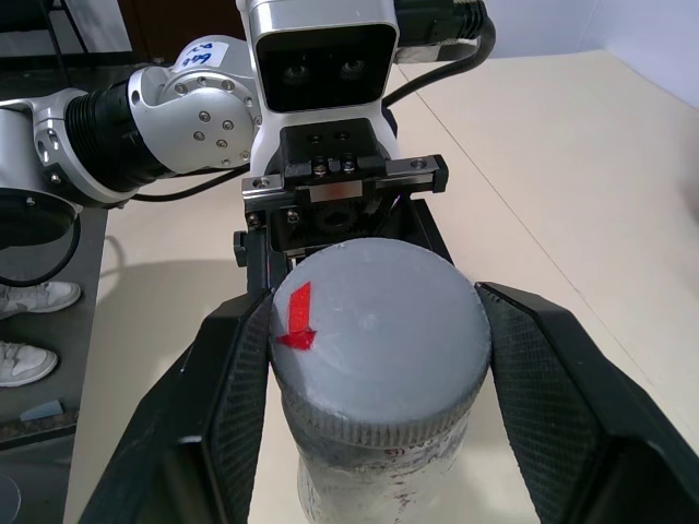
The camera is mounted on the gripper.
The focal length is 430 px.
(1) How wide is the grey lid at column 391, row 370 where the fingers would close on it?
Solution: About 46mm
